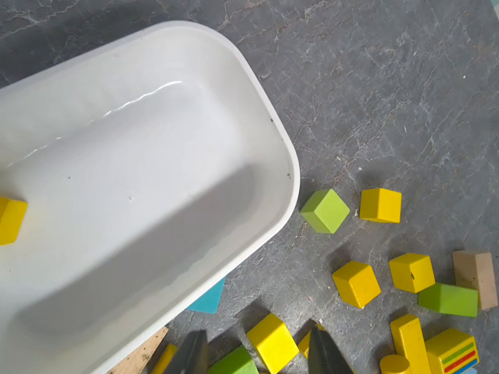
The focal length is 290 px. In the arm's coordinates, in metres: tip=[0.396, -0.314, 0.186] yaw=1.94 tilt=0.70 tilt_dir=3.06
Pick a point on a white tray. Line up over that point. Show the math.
White tray: pixel (139, 142)
Spot straight below the gripper: (203, 289)
Offset right in the picture ≈ -0.047 m
Offset up in the picture ≈ 0.107 m
Picture right, in the arm's axes = (cos(yaw), sin(yaw)) = (cos(1.94), sin(1.94)) = (-0.361, 0.933)
Picture up, in the arm's axes = (-sin(yaw), cos(yaw)) = (-0.933, -0.361)
Move = offset right · picture right + offset up · picture up = -0.047 · (-0.361, 0.933) + 0.107 · (-0.933, -0.361) = (-0.083, -0.082) m
Goal = tip + move = (0.396, -0.314) + (-0.083, -0.082) = (0.313, -0.396) m
Length of the move = √((-0.083)² + (-0.082)²) = 0.117 m
Already lined up (within 0.02 m)? 0.117 ≥ 0.02, so no
